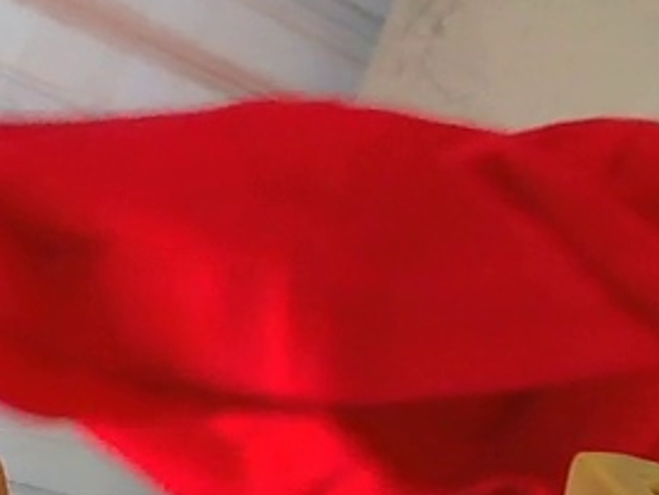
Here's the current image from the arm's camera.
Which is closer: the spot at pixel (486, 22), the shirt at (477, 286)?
The shirt at (477, 286)
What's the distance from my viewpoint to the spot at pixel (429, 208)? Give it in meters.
Approx. 0.152 m
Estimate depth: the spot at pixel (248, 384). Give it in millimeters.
Approx. 142 mm
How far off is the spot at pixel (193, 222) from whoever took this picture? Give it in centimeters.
Approx. 14.2 cm
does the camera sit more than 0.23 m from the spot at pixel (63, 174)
No
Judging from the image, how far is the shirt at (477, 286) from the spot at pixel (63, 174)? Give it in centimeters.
Approx. 6.7 cm
